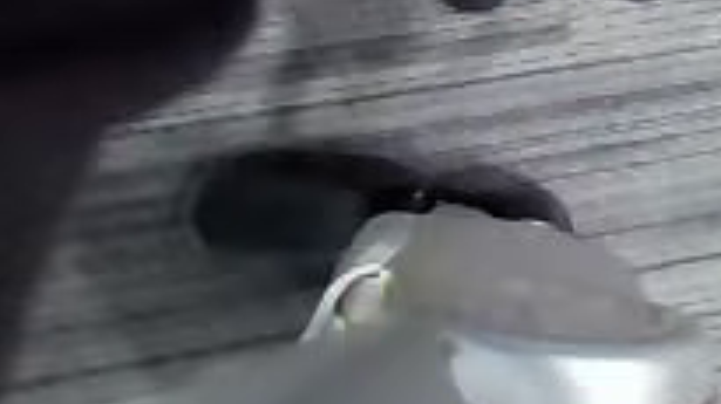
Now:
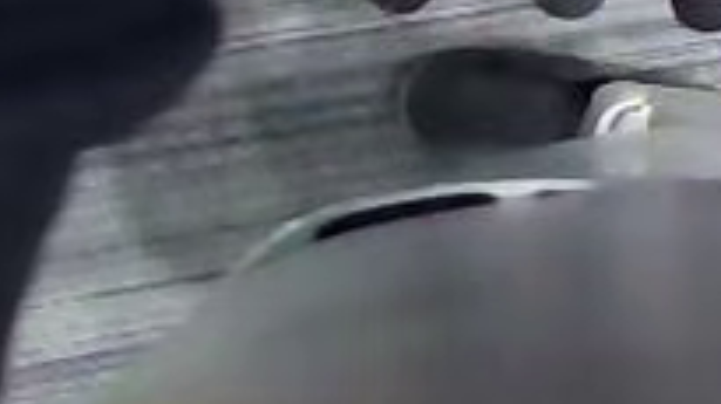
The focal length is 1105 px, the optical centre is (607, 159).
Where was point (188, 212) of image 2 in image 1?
out of view
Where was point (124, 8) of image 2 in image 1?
on the gripper
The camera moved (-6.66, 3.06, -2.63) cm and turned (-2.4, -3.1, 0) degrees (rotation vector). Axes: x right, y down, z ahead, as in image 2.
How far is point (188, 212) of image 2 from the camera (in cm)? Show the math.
In image 1: out of view, so can't triangulate
Depth by eye ≈ 57.5 cm
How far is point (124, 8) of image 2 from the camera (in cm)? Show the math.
In image 1: it moves with the camera, so can't triangulate
Depth by eye ≈ 8.0 cm
